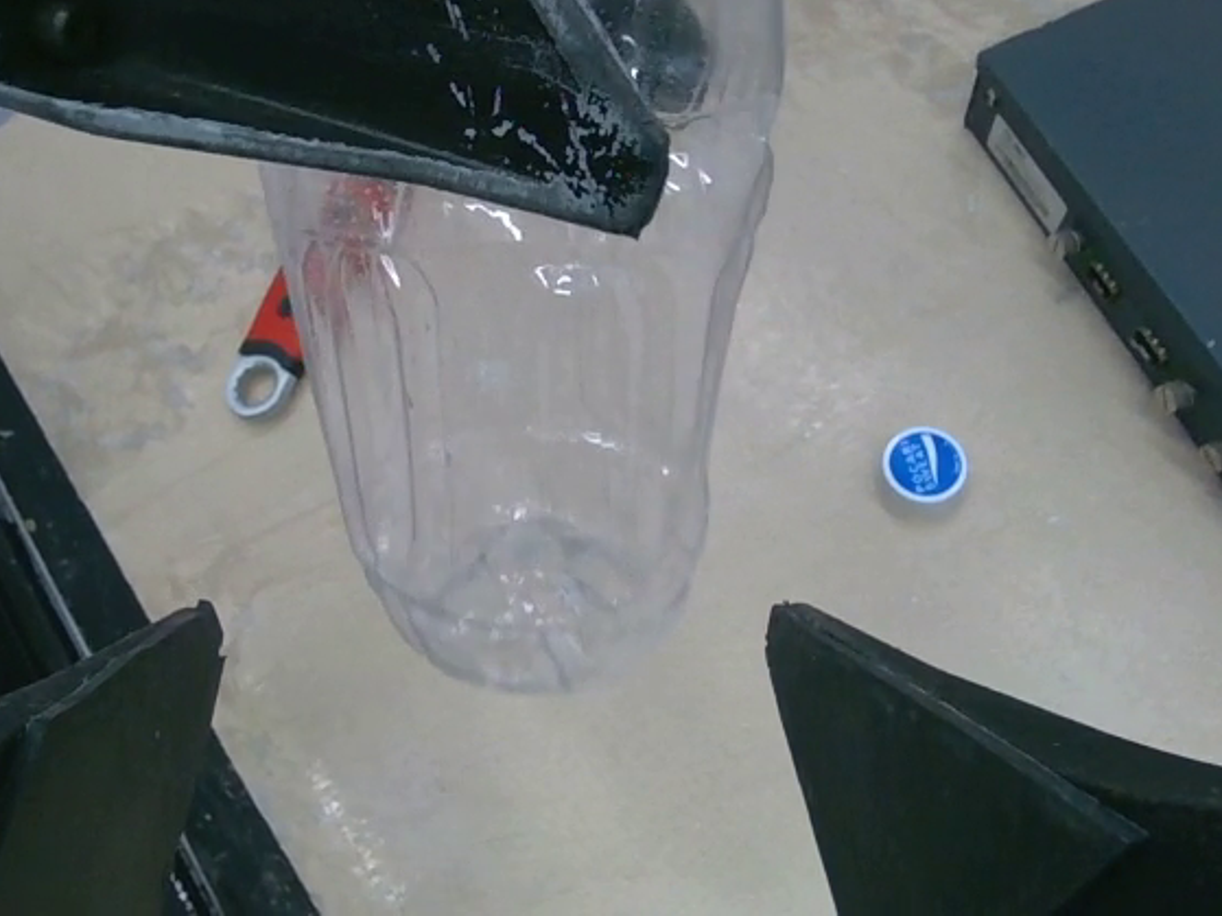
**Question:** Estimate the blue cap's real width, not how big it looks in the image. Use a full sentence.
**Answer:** The span of the blue cap from edge to edge is 0.029 m.

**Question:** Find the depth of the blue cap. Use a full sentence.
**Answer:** Looking through the camera, the blue cap is about 0.343 m away.

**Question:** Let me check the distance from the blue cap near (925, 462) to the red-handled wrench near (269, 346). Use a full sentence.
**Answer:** The estimated distance from the red-handled wrench near (269, 346) to the blue cap near (925, 462) is 0.279 m.

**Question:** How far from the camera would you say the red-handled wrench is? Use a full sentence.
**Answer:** The red-handled wrench lies at roughly 0.432 m from the camera.

